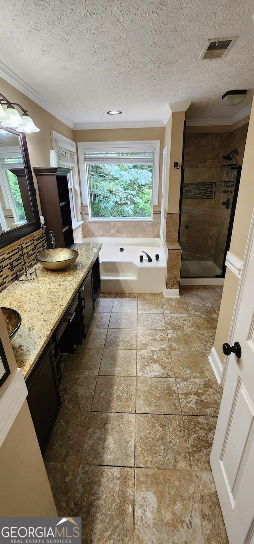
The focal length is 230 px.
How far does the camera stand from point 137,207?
4.25 metres

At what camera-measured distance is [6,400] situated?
66 centimetres

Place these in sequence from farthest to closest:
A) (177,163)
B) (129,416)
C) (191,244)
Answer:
(191,244)
(177,163)
(129,416)

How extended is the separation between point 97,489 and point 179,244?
352cm

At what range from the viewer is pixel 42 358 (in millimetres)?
1254

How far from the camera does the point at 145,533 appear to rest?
113 centimetres

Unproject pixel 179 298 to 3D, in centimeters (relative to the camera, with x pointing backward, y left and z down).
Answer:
(-332, -76, 38)

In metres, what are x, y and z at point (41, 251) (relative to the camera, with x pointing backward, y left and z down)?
(-2.54, 0.94, -0.23)

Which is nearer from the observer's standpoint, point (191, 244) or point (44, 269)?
point (44, 269)

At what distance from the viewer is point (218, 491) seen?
4.05ft

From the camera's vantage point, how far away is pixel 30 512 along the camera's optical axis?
792mm

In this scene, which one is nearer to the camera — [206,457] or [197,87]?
[206,457]

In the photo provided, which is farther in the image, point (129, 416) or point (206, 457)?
point (129, 416)

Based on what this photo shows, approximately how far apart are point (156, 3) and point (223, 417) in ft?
7.01

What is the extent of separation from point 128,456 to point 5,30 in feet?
8.81

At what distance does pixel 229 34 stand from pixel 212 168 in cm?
249

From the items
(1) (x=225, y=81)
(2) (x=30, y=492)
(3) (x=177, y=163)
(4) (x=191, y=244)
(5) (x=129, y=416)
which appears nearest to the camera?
(2) (x=30, y=492)

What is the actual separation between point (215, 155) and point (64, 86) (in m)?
2.60

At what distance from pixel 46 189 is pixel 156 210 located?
2206 mm

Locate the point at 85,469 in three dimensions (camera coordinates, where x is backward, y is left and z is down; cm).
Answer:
(-138, 25, 118)

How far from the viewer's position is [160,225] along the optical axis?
423cm

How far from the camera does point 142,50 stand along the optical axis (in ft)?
5.24

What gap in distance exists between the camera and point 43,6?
46.9 inches
